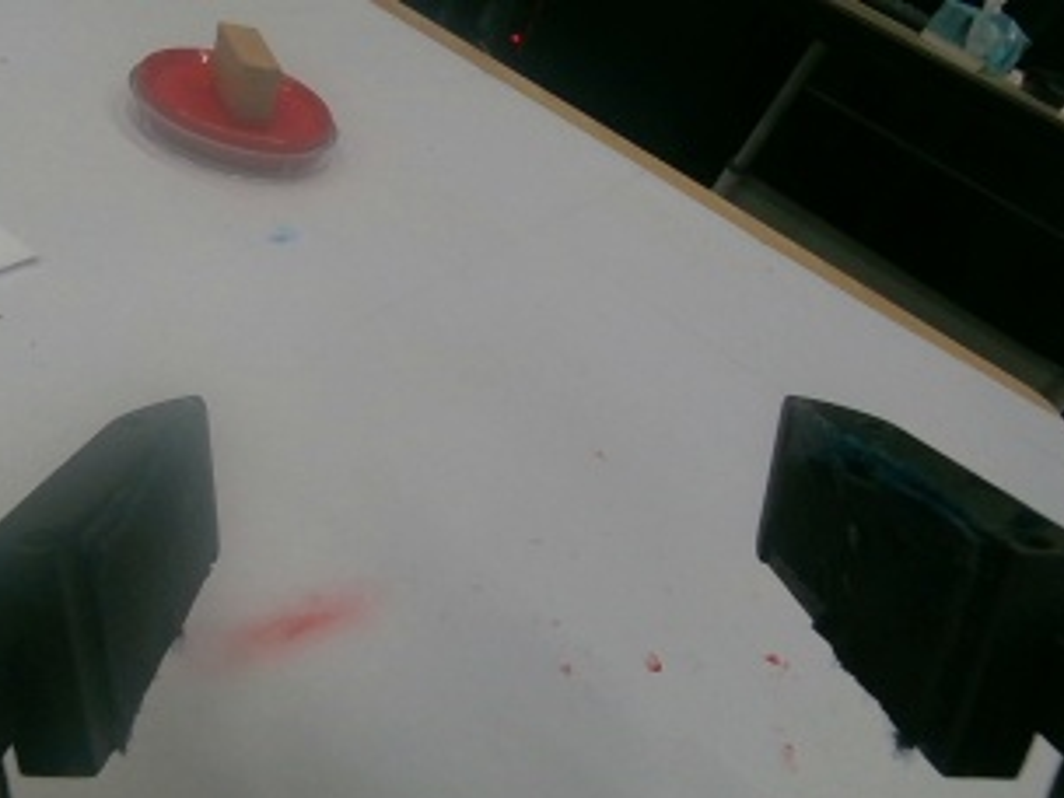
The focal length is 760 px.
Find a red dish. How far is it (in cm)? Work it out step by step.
Location: (194, 106)
Opposite edges: (130, 77), (329, 143)
Apparent size = sqrt((329 - 130)^2 + (143 - 77)^2) = 210 px
True size ≈ 7.7 cm
Depth = focal length * true size / apparent size = 760 * 7.7 / 210 = 27.9 cm
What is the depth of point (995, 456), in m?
0.341
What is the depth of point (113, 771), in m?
0.129
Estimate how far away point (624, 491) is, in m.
0.230
